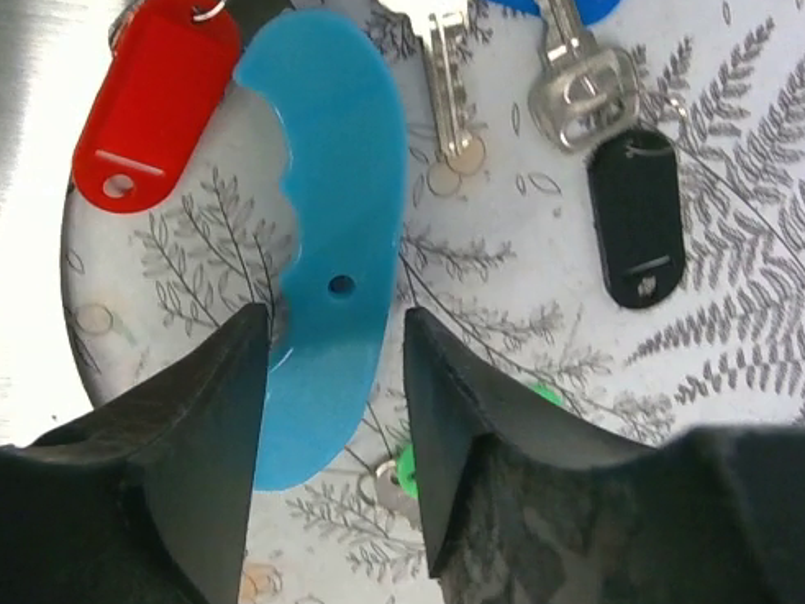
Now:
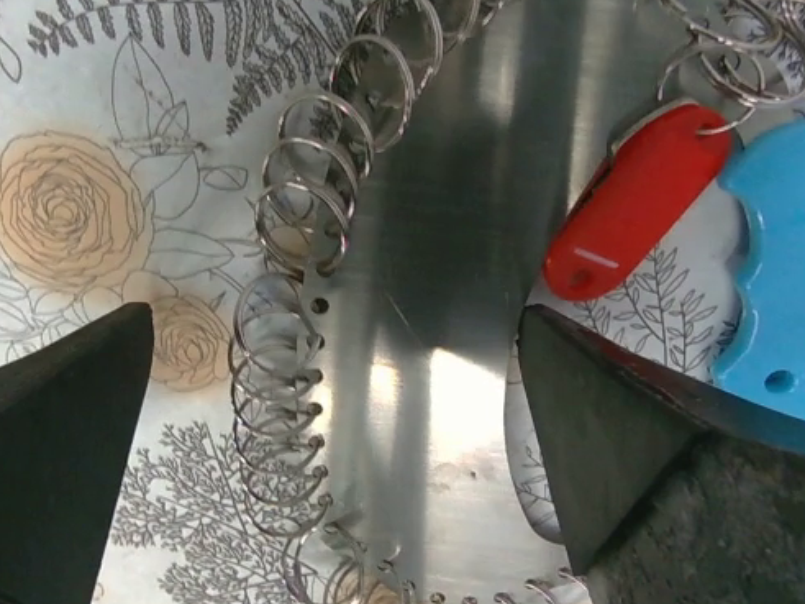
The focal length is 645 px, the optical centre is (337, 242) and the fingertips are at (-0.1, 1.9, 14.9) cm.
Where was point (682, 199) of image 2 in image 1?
[207, 96]
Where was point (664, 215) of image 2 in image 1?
[193, 115]
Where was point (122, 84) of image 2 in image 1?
out of view
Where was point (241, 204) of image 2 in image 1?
out of view
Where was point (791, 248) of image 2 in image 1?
[314, 142]
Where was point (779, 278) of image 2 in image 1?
[312, 175]
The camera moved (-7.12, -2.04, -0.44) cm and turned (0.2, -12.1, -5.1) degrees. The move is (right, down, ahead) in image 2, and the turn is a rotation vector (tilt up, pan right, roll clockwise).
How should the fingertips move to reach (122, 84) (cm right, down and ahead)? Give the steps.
Same point in image 1: out of view, so can't triangulate
Estimated depth ≈ 13.7 cm
Right of the camera = (x − centre x) × depth / focal length = (122 − 337) × 13.7 / 645 = -4.6 cm
Down from the camera = (y − centre y) × depth / focal length = (84 − 242) × 13.7 / 645 = -3.4 cm
From the fingertips = (right, down, depth) − fingertips = (-4.6, -3.4, 13.7) − (-0.1, 1.9, 14.9) = (-4.5, -5.3, -1.2) cm
Between the fingers? no
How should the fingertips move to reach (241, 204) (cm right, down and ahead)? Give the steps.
Same point in image 1: out of view, so can't triangulate
Estimated depth ≈ 14.5 cm
Right of the camera = (x − centre x) × depth / focal length = (241 − 337) × 14.5 / 645 = -2.2 cm
Down from the camera = (y − centre y) × depth / focal length = (204 − 242) × 14.5 / 645 = -0.9 cm
From the fingertips = (right, down, depth) − fingertips = (-2.2, -0.9, 14.5) − (-0.1, 1.9, 14.9) = (-2.1, -2.8, -0.4) cm
Between the fingers? no
